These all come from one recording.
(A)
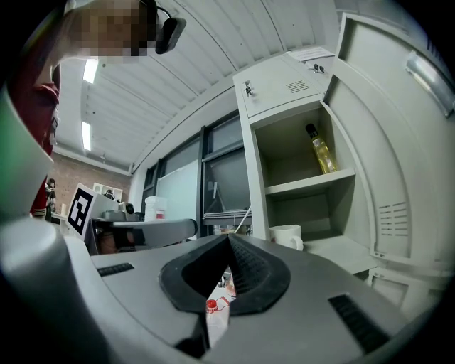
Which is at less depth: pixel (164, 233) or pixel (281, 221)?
Pixel (164, 233)
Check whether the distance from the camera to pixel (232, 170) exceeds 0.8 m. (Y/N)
Y
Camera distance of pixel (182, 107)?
1.67 m
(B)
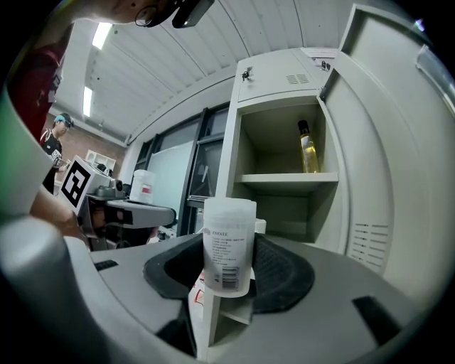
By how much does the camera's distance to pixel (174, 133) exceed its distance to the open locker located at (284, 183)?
1.85 m
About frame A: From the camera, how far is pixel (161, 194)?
2.18 m
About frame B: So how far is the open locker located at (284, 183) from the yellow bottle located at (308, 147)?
0.14 m
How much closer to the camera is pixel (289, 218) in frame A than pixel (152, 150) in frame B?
1.81 m
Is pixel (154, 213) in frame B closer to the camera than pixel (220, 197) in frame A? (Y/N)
Y
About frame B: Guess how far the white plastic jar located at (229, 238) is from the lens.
0.08 m
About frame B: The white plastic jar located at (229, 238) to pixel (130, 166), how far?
3.85 m
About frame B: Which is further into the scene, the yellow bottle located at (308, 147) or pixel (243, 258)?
The yellow bottle located at (308, 147)
